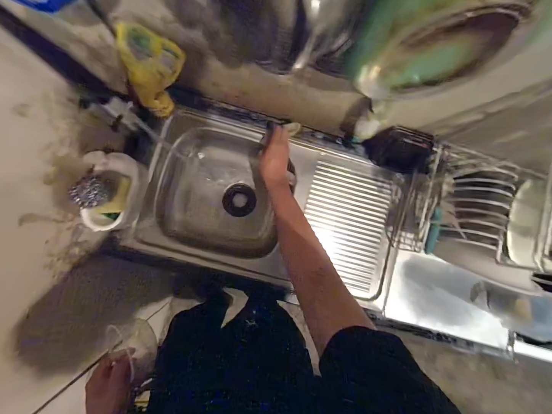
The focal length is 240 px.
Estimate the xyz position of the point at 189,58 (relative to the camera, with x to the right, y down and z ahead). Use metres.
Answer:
(-0.223, -0.385, 0.617)

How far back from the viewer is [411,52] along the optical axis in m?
0.274

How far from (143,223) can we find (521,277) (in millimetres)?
919

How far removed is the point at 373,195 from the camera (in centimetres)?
74.2

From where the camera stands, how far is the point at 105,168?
21.54 inches

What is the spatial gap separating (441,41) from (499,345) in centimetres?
85.1

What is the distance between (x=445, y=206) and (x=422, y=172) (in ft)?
0.360

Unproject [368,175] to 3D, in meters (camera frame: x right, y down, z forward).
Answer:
(0.286, -0.096, 0.736)

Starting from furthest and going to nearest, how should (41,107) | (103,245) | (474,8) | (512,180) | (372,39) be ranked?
1. (103,245)
2. (512,180)
3. (41,107)
4. (372,39)
5. (474,8)

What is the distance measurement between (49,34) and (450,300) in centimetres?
111.1

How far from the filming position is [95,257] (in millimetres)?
654

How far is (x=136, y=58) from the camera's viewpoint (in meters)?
0.559

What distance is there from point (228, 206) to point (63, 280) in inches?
18.16

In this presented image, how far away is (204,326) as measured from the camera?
595 mm

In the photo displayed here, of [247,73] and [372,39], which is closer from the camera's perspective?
[372,39]

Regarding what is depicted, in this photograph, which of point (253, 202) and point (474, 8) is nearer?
point (474, 8)

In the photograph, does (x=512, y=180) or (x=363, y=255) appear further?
(x=363, y=255)

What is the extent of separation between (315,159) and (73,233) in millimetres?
640

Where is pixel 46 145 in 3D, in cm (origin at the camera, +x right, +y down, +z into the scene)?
(-44.5, -11.9, 46.3)

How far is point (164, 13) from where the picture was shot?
0.451 metres

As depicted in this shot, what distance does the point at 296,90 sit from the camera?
618mm

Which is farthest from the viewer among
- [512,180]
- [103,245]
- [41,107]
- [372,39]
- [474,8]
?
[103,245]

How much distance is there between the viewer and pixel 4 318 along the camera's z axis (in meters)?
0.526
